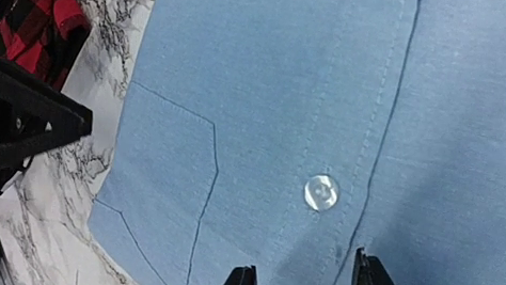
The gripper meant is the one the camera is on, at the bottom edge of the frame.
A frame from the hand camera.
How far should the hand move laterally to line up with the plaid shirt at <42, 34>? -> Left: 24.0 cm
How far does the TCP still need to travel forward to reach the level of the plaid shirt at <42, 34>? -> 23.2 cm
